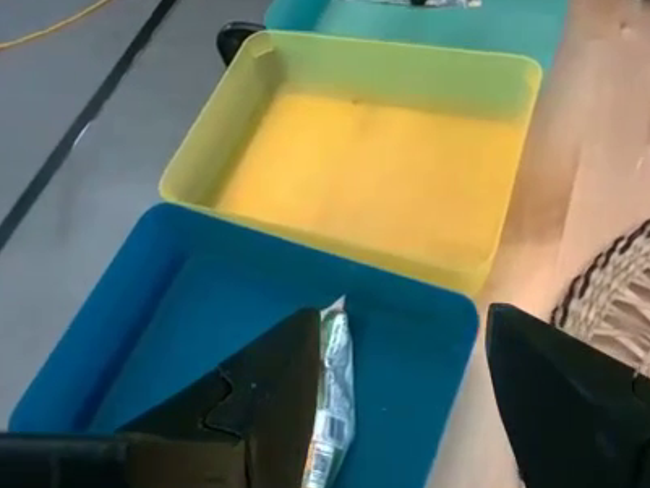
### Where along the depth axis is the spot at x=15, y=138, counting from the camera?
about 1.93 m

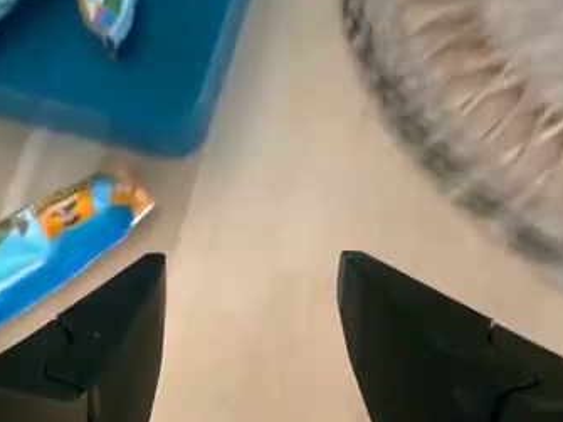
### Where along the depth axis is the spot at x=377, y=32, counting from the camera?
about 0.29 m

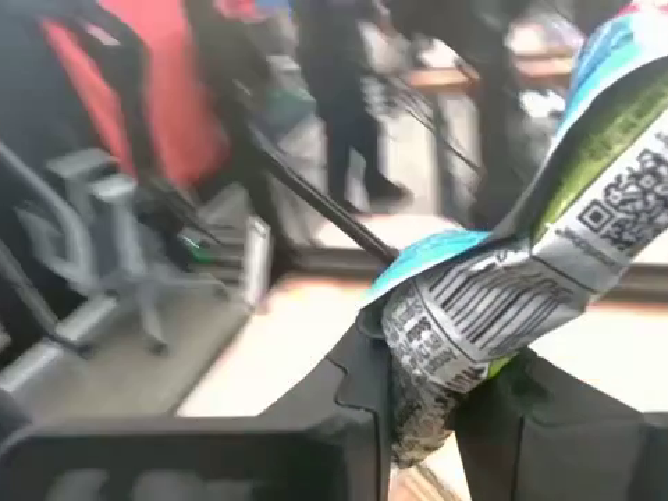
### Where along the depth axis is the spot at x=241, y=167, counting from the camera?
about 0.70 m

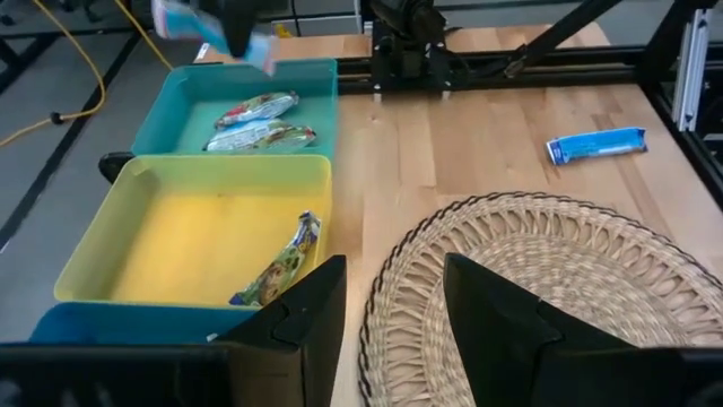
### Where along the depth axis is the spot at x=348, y=118, counting from the camera?
about 0.56 m

